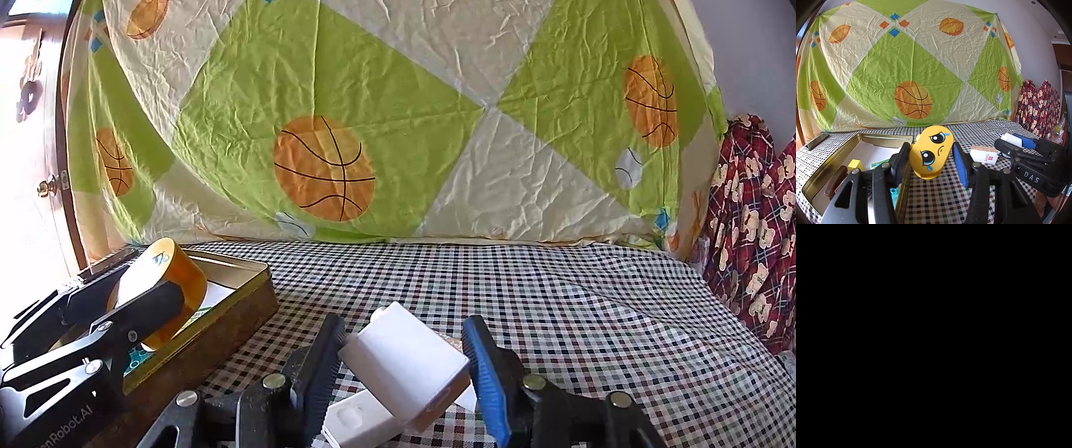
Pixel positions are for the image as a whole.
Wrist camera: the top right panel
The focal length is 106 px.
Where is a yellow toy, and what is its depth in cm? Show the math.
Location: (932, 151)
Edge pixels: (913, 144), (947, 158)
Size in pixels = sqrt((947 - 913)^2 + (158 - 144)^2) = 37 px
Actual size: about 3.8 cm
Depth = focal length * actual size / size in pixels = 106 * 3.8 / 37 = 10.9 cm
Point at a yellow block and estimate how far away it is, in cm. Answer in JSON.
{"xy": [855, 164], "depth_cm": 17.2}
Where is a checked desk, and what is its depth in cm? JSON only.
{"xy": [942, 198], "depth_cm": 15.0}
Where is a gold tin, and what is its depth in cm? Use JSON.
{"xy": [882, 137], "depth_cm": 29.5}
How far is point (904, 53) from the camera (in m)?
0.35
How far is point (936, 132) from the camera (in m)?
0.12
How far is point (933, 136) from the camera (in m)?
0.12
